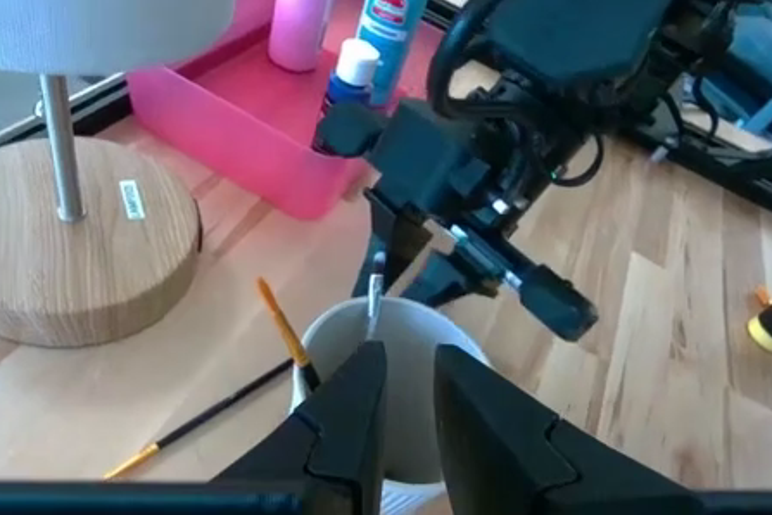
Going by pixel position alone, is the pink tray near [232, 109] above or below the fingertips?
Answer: Above
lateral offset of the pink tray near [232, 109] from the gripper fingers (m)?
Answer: 0.10 m left
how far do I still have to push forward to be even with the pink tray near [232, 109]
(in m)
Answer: 0.29 m
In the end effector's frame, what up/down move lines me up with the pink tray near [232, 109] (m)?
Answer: 0.04 m up
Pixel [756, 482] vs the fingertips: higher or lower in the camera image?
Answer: Lower
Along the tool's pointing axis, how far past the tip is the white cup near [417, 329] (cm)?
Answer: 13 cm
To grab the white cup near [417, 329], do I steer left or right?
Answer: Right
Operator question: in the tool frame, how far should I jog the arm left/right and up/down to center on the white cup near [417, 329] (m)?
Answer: 0.01 m right, then 0.05 m down
